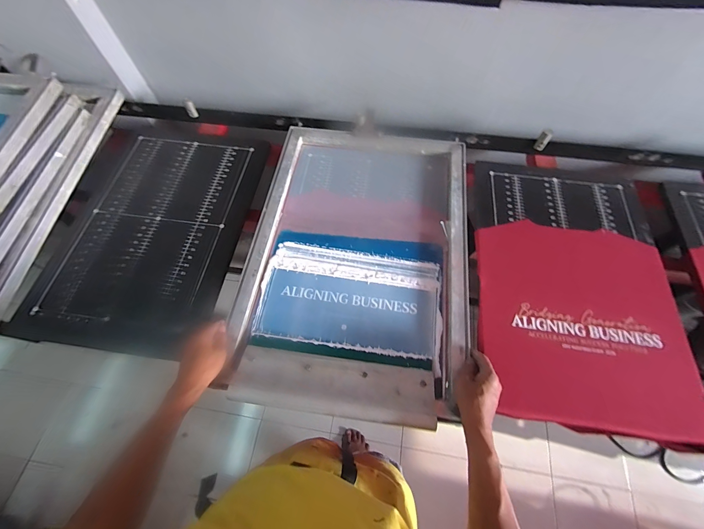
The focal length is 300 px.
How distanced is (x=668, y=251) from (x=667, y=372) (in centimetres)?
34.0

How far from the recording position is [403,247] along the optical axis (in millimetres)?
680

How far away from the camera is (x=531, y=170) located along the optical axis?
78.2 cm

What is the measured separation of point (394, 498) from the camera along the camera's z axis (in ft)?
1.41

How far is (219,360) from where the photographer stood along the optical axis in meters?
0.52

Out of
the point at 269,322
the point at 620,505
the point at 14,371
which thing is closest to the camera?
the point at 269,322

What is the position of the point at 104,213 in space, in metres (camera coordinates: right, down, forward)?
(-0.594, -0.121, 0.718)

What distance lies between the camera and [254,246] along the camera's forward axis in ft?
2.14

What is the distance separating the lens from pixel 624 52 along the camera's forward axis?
2.161 ft

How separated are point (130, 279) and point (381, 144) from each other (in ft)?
2.24

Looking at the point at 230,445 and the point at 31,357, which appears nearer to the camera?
the point at 230,445

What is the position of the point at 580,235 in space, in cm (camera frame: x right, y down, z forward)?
(52.6, -6.7, 68.9)

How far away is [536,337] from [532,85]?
0.62 meters

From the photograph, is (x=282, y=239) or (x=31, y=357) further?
(x=31, y=357)

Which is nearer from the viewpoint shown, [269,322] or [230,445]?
[269,322]

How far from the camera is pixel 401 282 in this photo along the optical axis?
2.103 feet

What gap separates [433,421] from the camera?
48.1 centimetres

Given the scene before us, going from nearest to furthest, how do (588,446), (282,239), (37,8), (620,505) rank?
1. (282,239)
2. (37,8)
3. (620,505)
4. (588,446)

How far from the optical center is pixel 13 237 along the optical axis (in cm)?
62.5

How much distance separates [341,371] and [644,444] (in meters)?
1.42

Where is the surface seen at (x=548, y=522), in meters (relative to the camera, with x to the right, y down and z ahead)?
(0.704, 0.923, 1.073)

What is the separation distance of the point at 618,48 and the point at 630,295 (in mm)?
540

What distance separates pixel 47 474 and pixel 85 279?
3.652 ft
